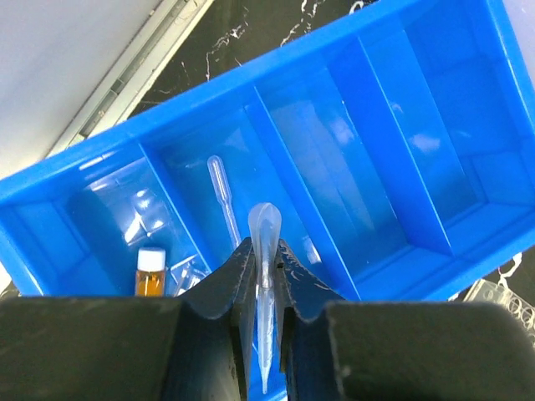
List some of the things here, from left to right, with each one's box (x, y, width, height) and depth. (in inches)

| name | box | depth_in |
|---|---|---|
| blue plastic tray | [0, 0, 535, 301] | 9.7 |
| amber glass vial | [135, 248, 31, 49] | 9.7 |

